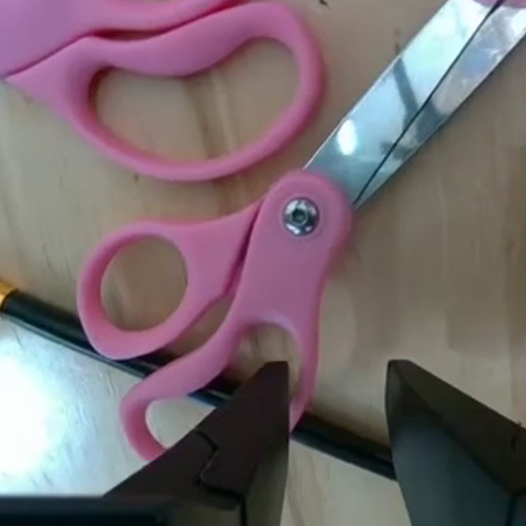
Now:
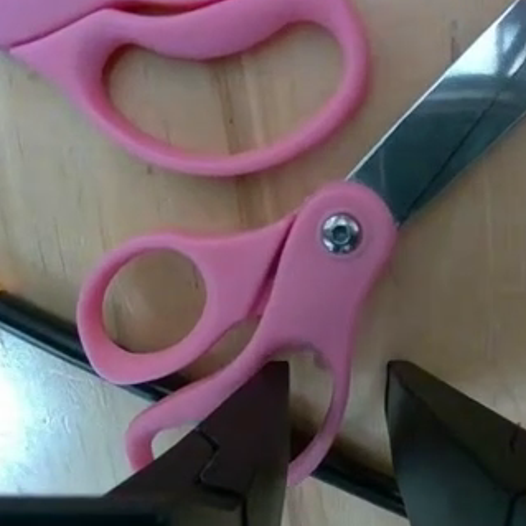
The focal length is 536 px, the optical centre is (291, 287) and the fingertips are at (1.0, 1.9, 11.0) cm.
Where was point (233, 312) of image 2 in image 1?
[211, 289]
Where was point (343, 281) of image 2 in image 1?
[305, 259]
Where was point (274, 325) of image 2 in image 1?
[246, 303]
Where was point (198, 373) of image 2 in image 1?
[183, 348]
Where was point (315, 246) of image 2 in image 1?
[279, 229]
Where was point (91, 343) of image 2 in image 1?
[91, 323]
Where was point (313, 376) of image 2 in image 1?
[286, 349]
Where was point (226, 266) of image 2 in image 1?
[203, 248]
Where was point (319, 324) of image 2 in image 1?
[286, 300]
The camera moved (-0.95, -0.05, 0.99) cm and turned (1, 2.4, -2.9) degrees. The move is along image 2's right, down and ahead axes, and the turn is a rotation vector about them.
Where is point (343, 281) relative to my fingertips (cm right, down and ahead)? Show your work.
In image 1: (305, 259)
Lens distortion: small
Without the rotation = (305, 259) rotated by (-1, -2.4, 2.9) degrees = (284, 269)
Disparity in x = 284 - 343 = -59 px
Pixels from centre = 284 - 291 = -7 px
Depth = (focal length × move right - pixels from centre × move ahead) / disparity = (536 × (-0.95) - (-7) × 0.99) / (-59) = (-509.2 - (-6.93)) / (-59) = -502.27 / (-59) = 8.5 cm
Right of the camera = (x - centre x) × depth / focal length = (343 - 291) × 8.5 / 536 = 0.8 cm
Down from the camera = (y - centre y) × depth / focal length = (281 - 287) × 8.5 / 536 = -0.1 cm
From the fingertips = (right, down, depth) - fingertips = (0.8, -0.1, 8.5) - (1.0, 1.9, 11.0) = (-0.2, -2.0, -2.5) cm
Would the fingertips close on that exact spot? no
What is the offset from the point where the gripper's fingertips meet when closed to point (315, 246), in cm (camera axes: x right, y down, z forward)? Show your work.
In image 1: (279, 229)
Lens distortion: small
Without the rotation = (279, 229) rotated by (-1, -2.4, 2.9) degrees = (259, 237)
Disparity in x = 259 - 315 = -56 px
Pixels from centre = 259 - 291 = -32 px
Depth = (focal length × move right - pixels from centre × move ahead) / disparity = (536 × (-0.95) - (-32) × 0.99) / (-56) = (-509.2 - (-31.68)) / (-56) = -477.52 / (-56) = 8.5 cm
Right of the camera = (x - centre x) × depth / focal length = (315 - 291) × 8.5 / 536 = 0.4 cm
Down from the camera = (y - centre y) × depth / focal length = (246 - 287) × 8.5 / 536 = -0.7 cm
From the fingertips = (right, down, depth) - fingertips = (0.4, -0.7, 8.5) - (1.0, 1.9, 11.0) = (-0.6, -2.6, -2.5) cm
Would the fingertips close on that exact spot? no
